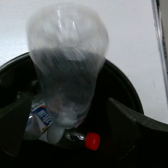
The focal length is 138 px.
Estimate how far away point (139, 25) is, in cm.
54.1
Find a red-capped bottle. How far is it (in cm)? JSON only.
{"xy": [92, 141], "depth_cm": 26.3}
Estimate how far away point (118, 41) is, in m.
0.51
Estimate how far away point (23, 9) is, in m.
0.40
